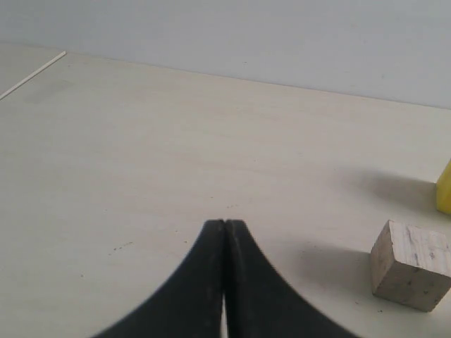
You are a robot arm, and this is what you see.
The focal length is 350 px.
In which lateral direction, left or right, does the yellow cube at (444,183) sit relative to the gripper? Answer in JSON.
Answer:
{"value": "right"}
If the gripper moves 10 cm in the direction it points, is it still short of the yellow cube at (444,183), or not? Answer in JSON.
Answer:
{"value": true}
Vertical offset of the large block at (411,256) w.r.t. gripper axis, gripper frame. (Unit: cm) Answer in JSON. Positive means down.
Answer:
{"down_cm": 10.9}
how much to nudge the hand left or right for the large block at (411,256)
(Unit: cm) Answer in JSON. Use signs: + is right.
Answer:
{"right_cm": 15.2}
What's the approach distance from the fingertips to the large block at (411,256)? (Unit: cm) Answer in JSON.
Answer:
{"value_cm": 14.0}
